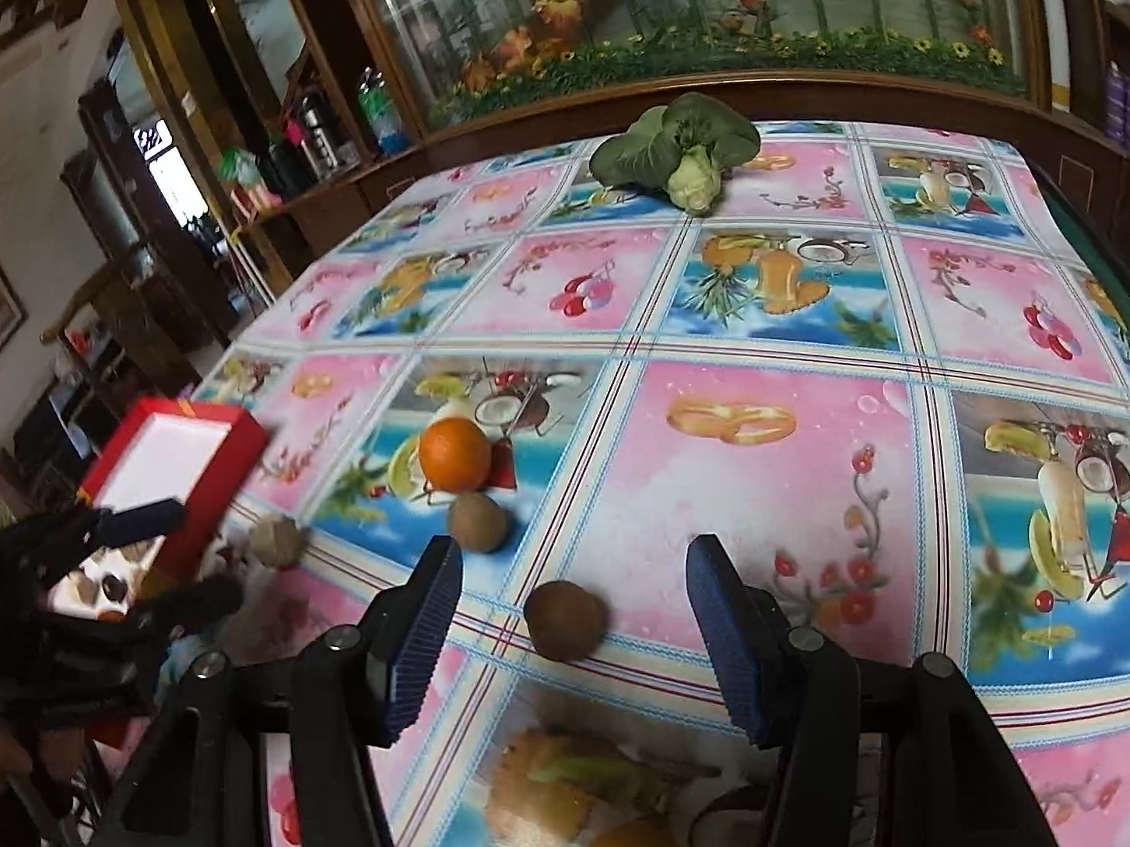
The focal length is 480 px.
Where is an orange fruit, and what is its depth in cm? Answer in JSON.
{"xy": [453, 451], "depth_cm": 18.6}
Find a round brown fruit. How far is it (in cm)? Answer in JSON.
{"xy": [566, 620], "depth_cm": 13.2}
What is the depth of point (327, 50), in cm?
105.3
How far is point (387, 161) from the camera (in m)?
1.26
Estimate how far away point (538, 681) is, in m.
0.14
